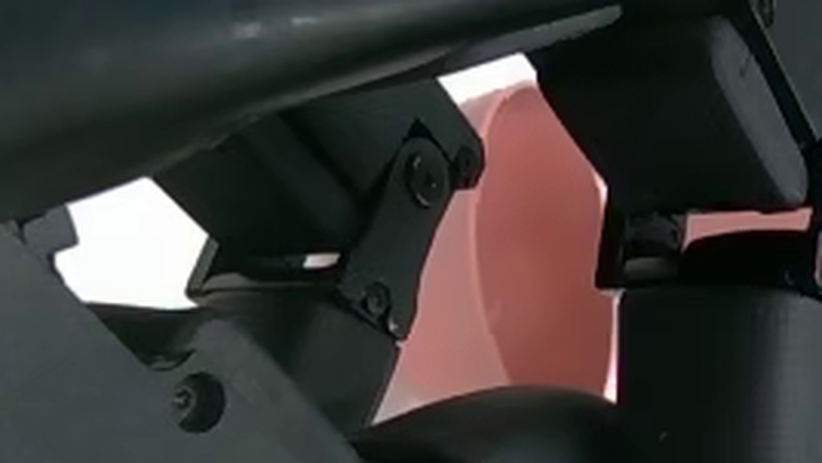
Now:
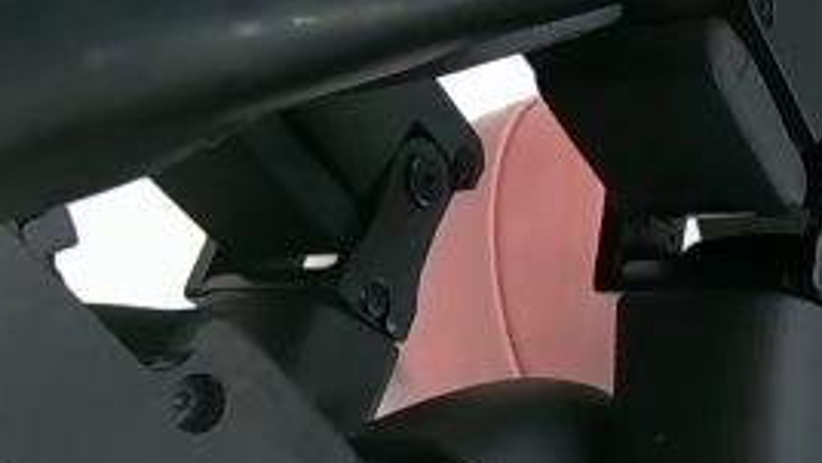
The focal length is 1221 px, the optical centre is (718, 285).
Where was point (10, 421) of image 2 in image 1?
on the gripper
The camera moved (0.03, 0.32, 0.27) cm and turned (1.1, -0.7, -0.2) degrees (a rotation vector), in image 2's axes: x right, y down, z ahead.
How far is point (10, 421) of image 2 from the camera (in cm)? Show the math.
In image 1: it moves with the camera, so can't triangulate
Depth ≈ 7.8 cm
